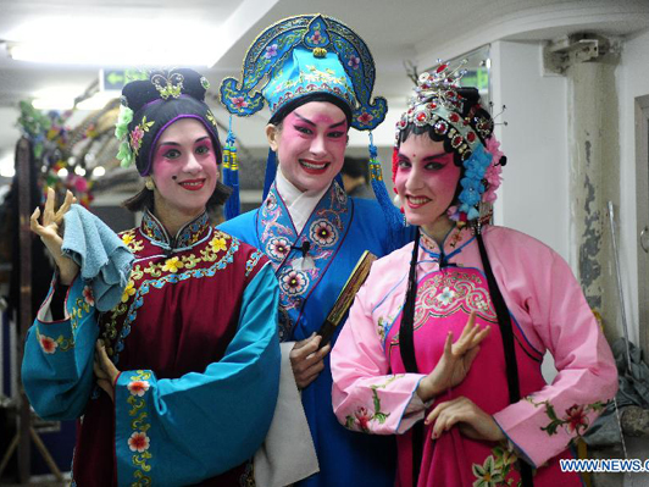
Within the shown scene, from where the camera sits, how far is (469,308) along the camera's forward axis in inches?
77.9

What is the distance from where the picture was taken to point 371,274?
2.21 metres

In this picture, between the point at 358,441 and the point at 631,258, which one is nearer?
the point at 358,441

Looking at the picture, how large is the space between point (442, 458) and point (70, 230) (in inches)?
36.8

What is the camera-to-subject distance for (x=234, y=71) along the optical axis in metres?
6.88

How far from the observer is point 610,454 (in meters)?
4.47

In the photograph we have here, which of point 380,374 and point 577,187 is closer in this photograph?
point 380,374

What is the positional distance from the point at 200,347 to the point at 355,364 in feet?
1.17

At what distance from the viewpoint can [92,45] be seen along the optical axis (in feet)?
20.2

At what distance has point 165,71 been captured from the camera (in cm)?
220

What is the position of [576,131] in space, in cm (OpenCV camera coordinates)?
(132, -59, 478)

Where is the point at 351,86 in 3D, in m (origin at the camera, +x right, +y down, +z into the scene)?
(0.07, -0.42, 2.45)

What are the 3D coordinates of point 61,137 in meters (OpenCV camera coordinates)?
(-1.83, -0.74, 6.33)

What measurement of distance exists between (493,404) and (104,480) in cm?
90

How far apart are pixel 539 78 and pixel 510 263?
3.06 m

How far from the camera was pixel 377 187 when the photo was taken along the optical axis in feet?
8.42

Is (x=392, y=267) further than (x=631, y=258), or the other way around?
(x=631, y=258)

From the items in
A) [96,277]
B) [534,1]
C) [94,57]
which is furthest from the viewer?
[94,57]

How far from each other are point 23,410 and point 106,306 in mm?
4224

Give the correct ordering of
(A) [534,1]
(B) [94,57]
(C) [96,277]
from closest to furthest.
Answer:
1. (C) [96,277]
2. (A) [534,1]
3. (B) [94,57]

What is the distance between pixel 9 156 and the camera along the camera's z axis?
9.09 meters

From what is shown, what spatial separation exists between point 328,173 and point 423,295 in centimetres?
49

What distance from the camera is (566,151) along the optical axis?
16.0 feet
